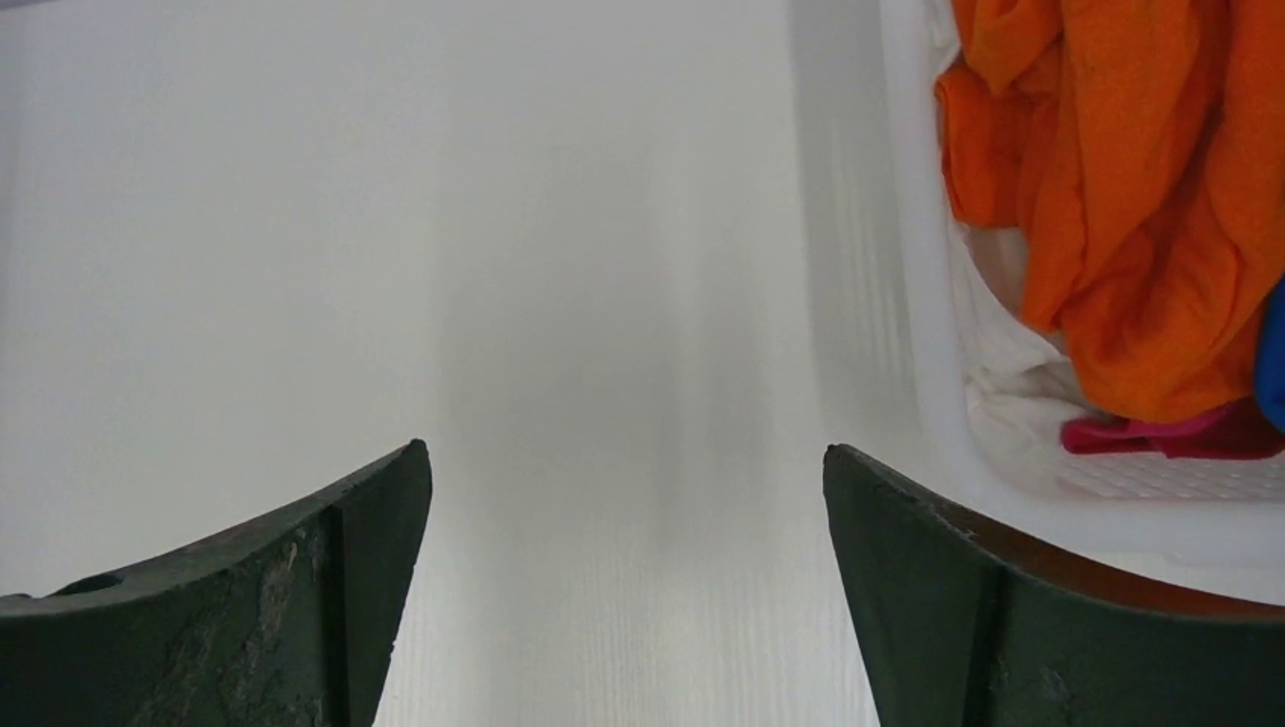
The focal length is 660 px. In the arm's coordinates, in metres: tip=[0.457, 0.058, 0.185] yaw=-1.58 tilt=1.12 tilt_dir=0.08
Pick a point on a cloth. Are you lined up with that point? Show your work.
Cloth: pixel (1113, 99)
Spot straight below the gripper: (693, 496)
Offset right in the picture ≈ 0.129 m
Offset up in the picture ≈ 0.098 m
Picture right, in the arm's axes = (cos(yaw), sin(yaw)) = (cos(-1.58), sin(-1.58)) = (-0.009, -1.000)
Picture up, in the arm's axes = (-sin(yaw), cos(yaw)) = (1.000, -0.009)
Move = offset right × picture right + offset up × picture up = 0.129 × (-0.009, -1.000) + 0.098 × (1.000, -0.009) = (0.097, -0.130) m
New position = tip + move = (0.457, 0.058) + (0.097, -0.130) = (0.554, -0.072) m
Distance to move = √(0.097² + (-0.130)²) = 0.162 m
Lined up (within 0.02 m)? 0.162 ≥ 0.02, so no
